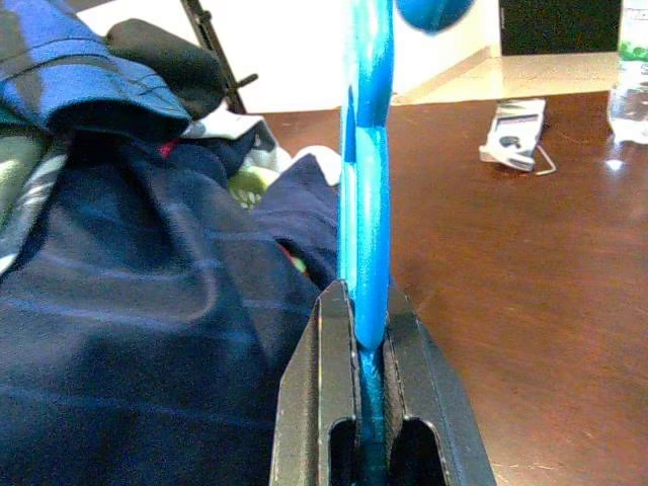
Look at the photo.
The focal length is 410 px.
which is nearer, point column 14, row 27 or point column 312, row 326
Point column 312, row 326.
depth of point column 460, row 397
Approx. 7.0 cm.
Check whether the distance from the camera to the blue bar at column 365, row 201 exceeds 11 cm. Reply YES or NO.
NO.
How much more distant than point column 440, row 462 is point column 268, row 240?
Approx. 9.5 cm.
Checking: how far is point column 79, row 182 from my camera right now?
Approx. 15.0 cm.
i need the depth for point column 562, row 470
Approx. 19.8 cm.
